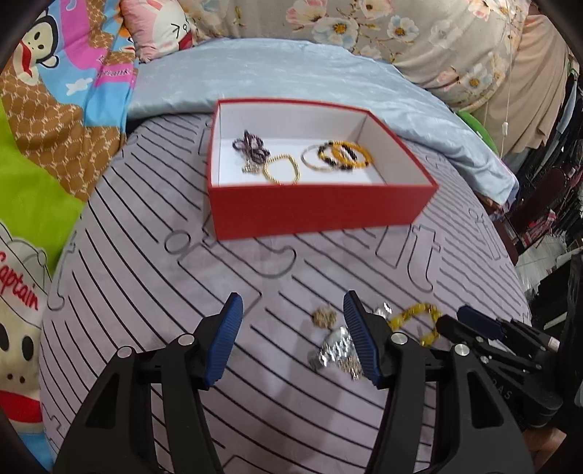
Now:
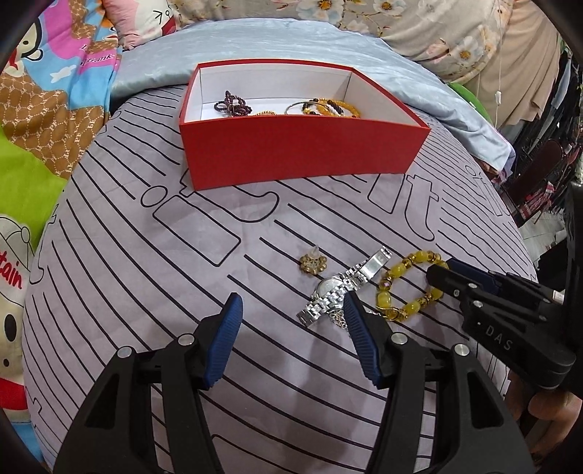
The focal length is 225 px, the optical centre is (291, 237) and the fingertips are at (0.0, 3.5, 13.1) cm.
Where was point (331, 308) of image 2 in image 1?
[338, 357]
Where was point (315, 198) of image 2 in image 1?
[328, 254]
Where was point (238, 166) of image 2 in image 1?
[259, 221]
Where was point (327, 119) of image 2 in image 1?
[346, 187]
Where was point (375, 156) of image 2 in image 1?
[385, 212]
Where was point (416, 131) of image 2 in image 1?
[426, 189]
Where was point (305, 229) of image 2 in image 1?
[319, 285]
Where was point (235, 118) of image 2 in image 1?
[261, 185]
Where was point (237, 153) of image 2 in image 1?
[260, 213]
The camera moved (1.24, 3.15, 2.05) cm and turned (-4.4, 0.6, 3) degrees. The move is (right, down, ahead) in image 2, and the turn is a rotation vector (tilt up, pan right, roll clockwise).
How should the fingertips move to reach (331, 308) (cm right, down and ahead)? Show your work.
Match in image 1: (338, 357)
Lens distortion: too large to triangulate
Depth by eye: about 14.0 cm
Right of the camera: about 2.6 cm
Down from the camera: about 4.7 cm
Offset = (right, down, depth) - fingertips = (2.6, 4.7, 14.0) - (0.0, 3.5, 13.1) = (2.6, 1.2, 0.9) cm
Between the fingers? maybe
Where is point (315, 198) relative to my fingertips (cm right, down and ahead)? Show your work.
Match in image 1: (328, 254)
Lens distortion: small
With the camera's turn undone = (328, 254) rotated by (4.4, -0.6, -3) degrees = (326, 235)
Disparity in y = 235 - 198 = 37 px
Pixels from centre = 235 - 237 = -2 px
Depth = (focal length * move down - pixels from centre * move ahead) / disparity = (225 * 3.15 - (-2) * 2.05) / 37 = (708.75 - (-4.1)) / 37 = 712.85 / 37 = 19.3 cm
Right of the camera = (x - centre x) * depth / focal length = (315 - 291) * 19.3 / 225 = 2.1 cm
Down from the camera = (y - centre y) * depth / focal length = (198 - 237) * 19.3 / 225 = -3.3 cm
Offset = (right, down, depth) - fingertips = (2.1, -3.3, 19.3) - (0.0, 3.5, 13.1) = (2.1, -6.8, 6.2) cm
Between the fingers? no
